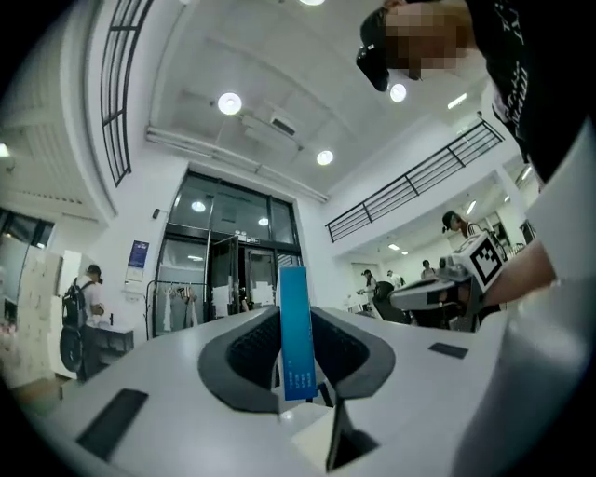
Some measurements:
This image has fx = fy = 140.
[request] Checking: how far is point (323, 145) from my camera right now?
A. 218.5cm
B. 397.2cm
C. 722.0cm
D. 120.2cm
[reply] B.
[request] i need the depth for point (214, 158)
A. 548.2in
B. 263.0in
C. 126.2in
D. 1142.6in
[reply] C.
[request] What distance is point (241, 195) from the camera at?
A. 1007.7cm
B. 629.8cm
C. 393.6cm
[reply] C.
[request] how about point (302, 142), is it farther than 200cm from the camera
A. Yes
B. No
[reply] A.
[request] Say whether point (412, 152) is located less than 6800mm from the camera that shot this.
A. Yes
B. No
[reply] A.
